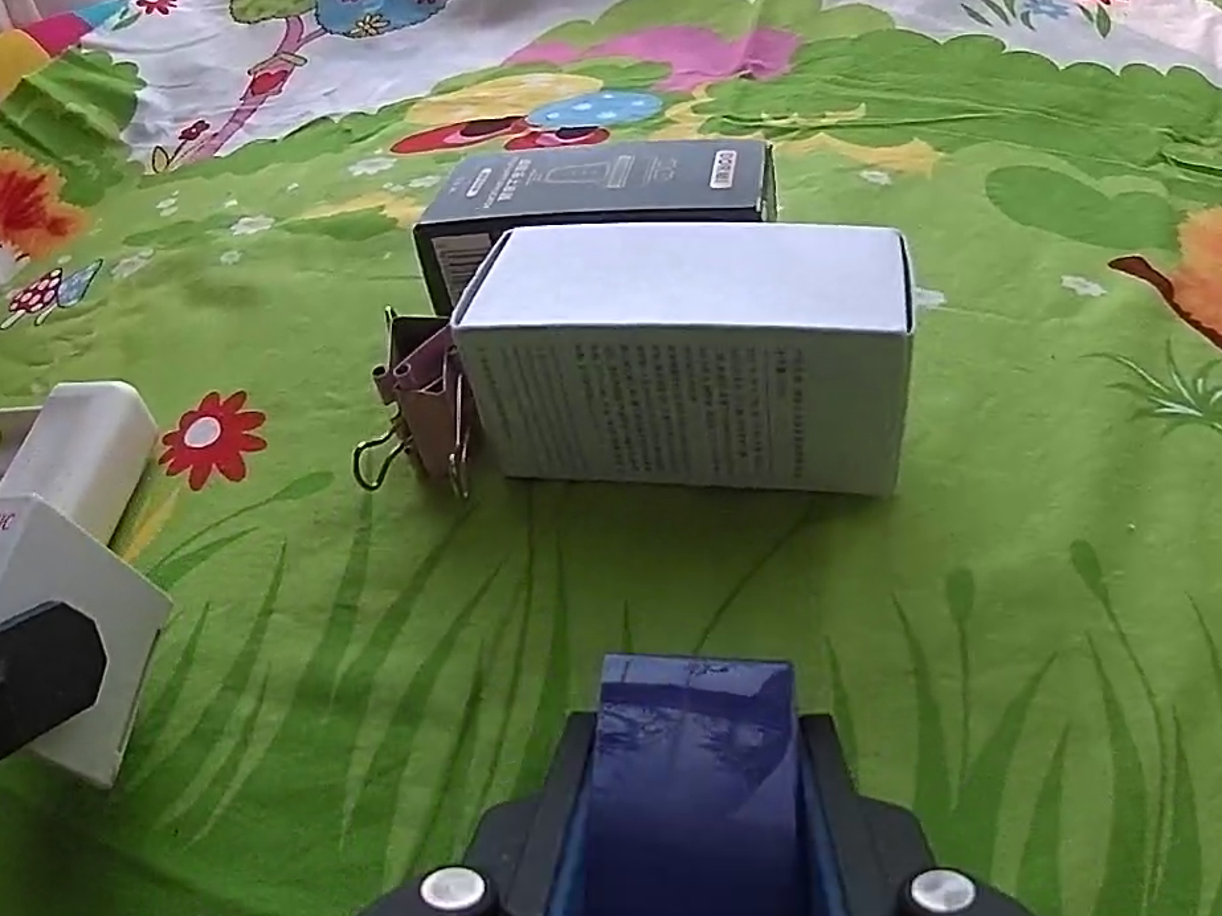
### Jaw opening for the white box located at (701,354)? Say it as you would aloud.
Fifty-two millimetres

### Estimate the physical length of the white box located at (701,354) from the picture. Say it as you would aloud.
Eighty-one millimetres

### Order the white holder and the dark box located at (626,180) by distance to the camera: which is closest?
The white holder

